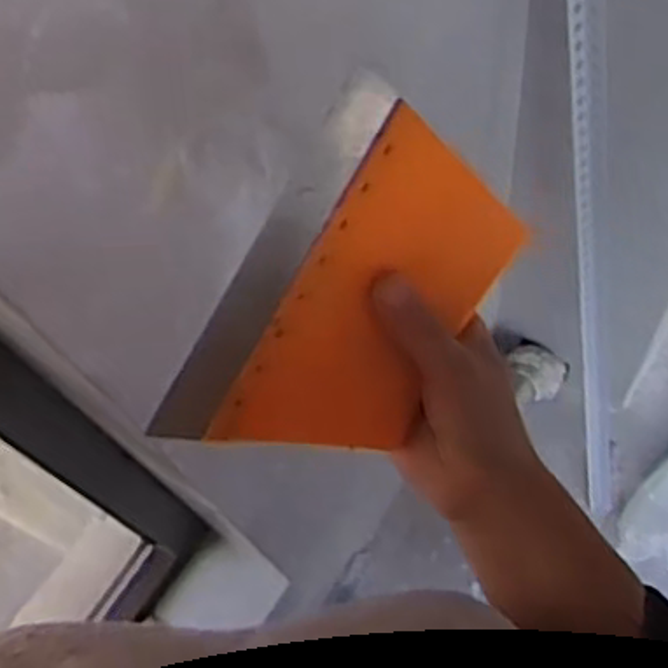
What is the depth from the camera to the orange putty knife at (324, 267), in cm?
45.2
